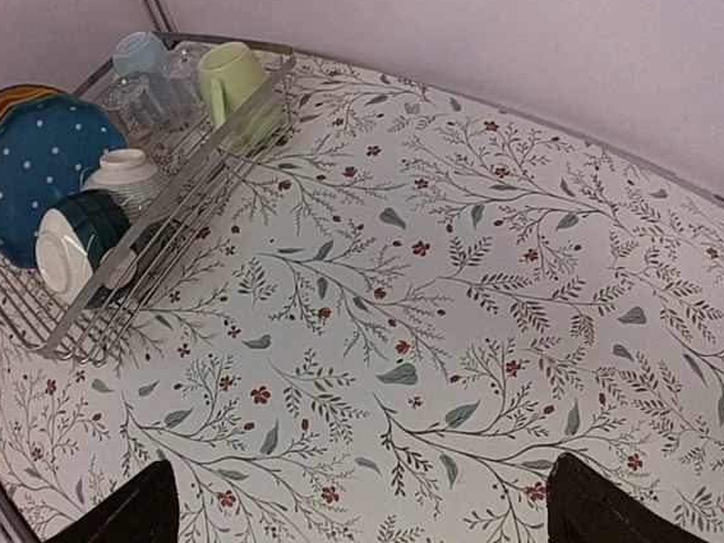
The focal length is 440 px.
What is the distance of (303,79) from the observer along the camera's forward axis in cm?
57.4

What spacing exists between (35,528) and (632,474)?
22.30 inches

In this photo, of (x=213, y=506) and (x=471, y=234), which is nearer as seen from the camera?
(x=213, y=506)

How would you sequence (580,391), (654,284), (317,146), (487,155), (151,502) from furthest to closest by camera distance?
1. (317,146)
2. (487,155)
3. (654,284)
4. (580,391)
5. (151,502)

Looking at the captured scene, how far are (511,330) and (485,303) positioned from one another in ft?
0.11

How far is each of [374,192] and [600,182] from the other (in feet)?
0.83

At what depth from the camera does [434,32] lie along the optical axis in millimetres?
479

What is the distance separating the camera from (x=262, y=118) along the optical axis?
0.45 m

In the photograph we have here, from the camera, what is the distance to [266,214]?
458 millimetres

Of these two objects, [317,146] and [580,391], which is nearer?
[580,391]

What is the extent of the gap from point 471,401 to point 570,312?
0.12m

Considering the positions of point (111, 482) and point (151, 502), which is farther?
point (111, 482)

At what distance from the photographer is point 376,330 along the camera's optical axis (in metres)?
0.38

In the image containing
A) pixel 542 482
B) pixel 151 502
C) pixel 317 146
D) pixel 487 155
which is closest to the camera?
pixel 151 502

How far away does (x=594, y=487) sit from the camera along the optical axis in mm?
74

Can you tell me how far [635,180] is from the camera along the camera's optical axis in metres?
0.42

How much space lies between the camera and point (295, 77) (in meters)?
0.58

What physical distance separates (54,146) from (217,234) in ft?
0.72

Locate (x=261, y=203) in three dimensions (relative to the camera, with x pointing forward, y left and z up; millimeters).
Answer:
(466, 111, 74)

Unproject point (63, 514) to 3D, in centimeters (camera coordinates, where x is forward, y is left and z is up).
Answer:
(31.4, 29.4, -24.1)

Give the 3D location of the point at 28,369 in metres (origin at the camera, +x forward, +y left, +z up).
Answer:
(0.397, 0.388, -0.117)

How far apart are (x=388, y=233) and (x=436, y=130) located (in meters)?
0.15

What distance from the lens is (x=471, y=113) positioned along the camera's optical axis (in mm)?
501
